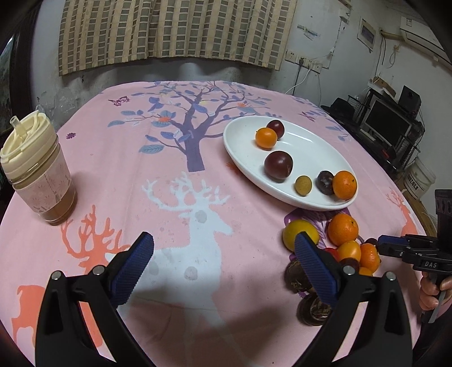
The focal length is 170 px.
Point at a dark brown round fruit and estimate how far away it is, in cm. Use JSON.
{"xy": [278, 163], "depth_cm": 22.8}
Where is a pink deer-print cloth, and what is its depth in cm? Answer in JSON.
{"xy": [149, 165], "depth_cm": 23.7}
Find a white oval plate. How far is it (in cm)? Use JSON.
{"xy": [313, 155], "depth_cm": 33.1}
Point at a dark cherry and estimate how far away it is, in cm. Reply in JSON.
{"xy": [325, 176], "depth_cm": 24.3}
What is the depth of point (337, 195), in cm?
22.3
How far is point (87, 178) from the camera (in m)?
0.195
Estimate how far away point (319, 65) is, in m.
0.953
